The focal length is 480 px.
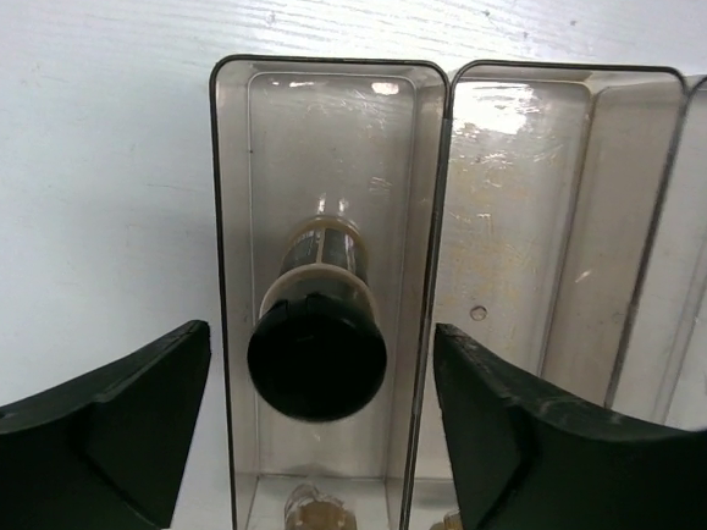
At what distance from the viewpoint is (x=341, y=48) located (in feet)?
0.687

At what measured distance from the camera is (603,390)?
0.267m

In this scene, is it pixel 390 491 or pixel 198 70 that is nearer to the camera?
pixel 198 70

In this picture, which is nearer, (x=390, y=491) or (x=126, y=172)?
(x=126, y=172)

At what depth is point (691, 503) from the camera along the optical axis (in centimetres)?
4.5

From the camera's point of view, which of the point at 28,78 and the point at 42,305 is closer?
the point at 28,78

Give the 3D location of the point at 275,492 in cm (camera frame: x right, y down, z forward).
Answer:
(-4.5, 13.0, 26.8)

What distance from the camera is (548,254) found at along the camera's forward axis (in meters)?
0.242

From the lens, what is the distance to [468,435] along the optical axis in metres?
0.109

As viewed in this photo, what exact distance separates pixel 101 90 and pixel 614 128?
0.233m

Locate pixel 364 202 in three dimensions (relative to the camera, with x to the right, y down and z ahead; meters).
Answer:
(0.005, -0.030, 0.231)

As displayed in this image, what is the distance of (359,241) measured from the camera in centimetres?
23.2

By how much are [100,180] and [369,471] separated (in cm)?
21.5

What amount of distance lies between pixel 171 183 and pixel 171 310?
66 millimetres

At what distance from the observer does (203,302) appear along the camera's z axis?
0.245 metres

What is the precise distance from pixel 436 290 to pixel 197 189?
0.128 meters

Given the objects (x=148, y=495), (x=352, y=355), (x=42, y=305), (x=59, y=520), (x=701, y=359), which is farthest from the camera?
(x=701, y=359)

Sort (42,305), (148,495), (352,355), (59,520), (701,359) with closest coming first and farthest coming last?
(59,520)
(148,495)
(352,355)
(42,305)
(701,359)

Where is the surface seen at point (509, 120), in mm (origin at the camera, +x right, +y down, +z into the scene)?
(71, -66, 221)

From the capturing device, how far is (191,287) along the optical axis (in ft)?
0.794

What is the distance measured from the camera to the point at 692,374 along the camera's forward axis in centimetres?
26.6

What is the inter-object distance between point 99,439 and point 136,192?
17.1cm

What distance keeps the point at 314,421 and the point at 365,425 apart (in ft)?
0.451
